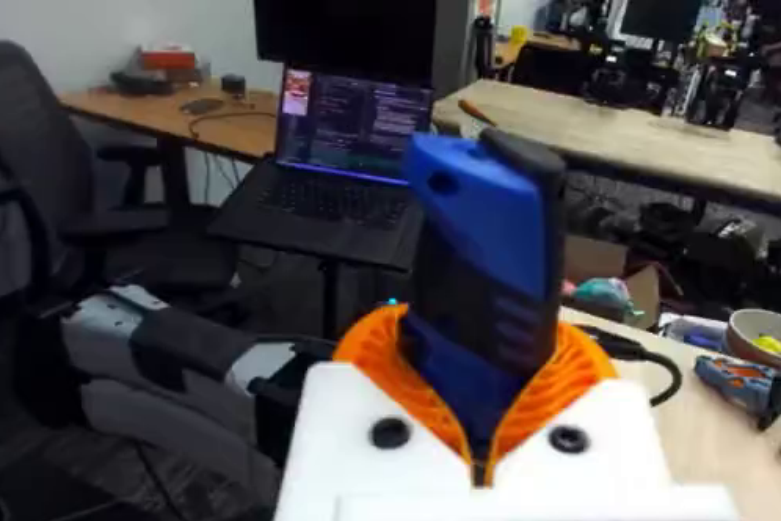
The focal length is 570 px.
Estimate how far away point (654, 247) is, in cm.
254.3
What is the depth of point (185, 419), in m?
0.429
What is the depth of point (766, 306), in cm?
239.1
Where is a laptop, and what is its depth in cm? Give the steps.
Position in the image: (352, 118)
Edges: (333, 221), (360, 79)
Span in the image = √((360 − 333)² + (221 − 79)²) = 145 px
Actual span ≈ 28.4 cm
Distance = focal length × actual span / span in the image = 570 × 28.4 / 145 = 111.6 cm
